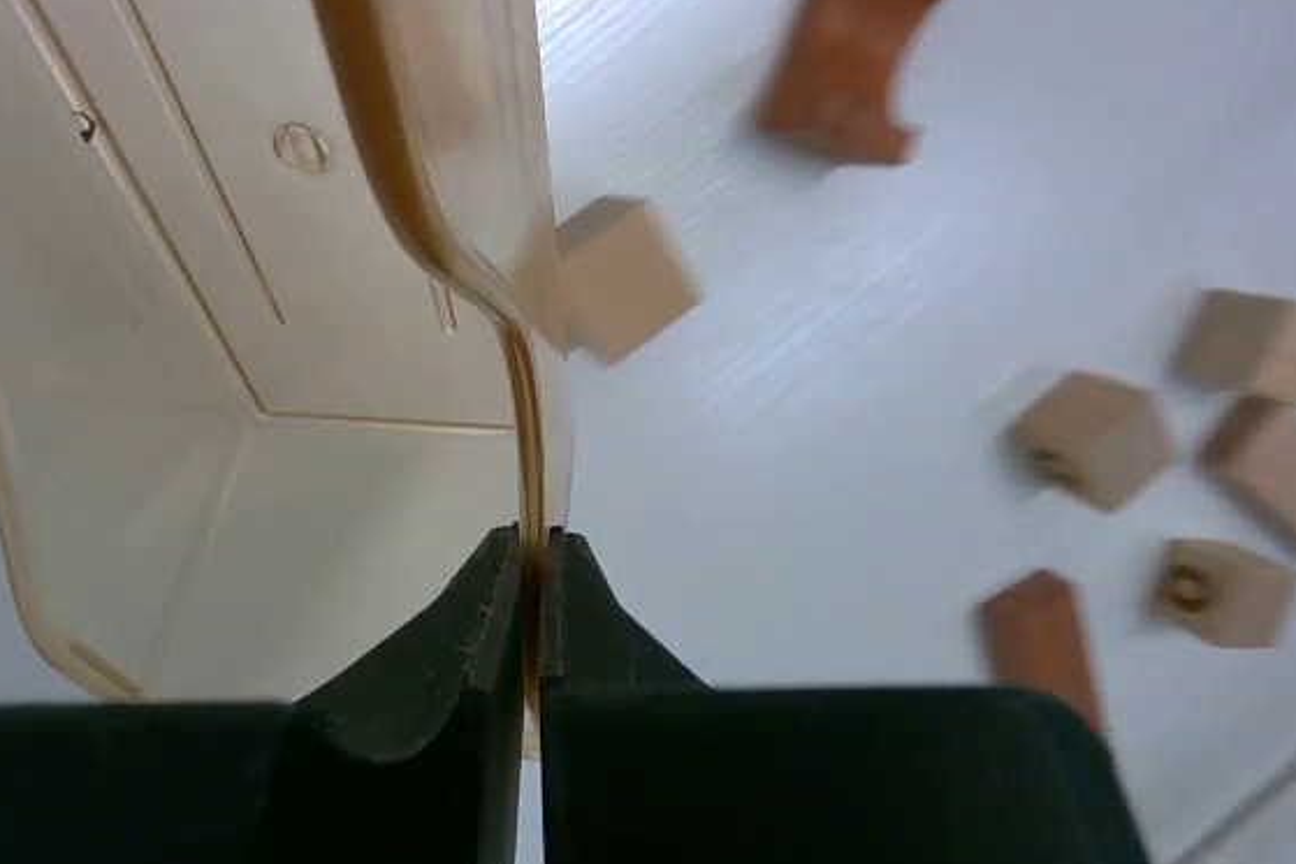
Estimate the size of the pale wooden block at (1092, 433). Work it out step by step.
Real span ≈ 4.2 cm
Opposite edges: (1050, 387), (1141, 487)
Span in the image = sqrt((1141 - 1050)^2 + (487 - 387)^2) = 135 px
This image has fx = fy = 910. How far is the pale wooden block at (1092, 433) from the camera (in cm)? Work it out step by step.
Depth = focal length * real span / span in the image = 910 * 4.2 / 135 = 28.3 cm
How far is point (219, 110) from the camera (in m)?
0.166
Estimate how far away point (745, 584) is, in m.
0.289
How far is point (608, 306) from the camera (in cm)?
22.0
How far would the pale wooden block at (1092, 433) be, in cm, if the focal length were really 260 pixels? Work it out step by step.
Depth = focal length * real span / span in the image = 260 * 4.2 / 135 = 8.1 cm
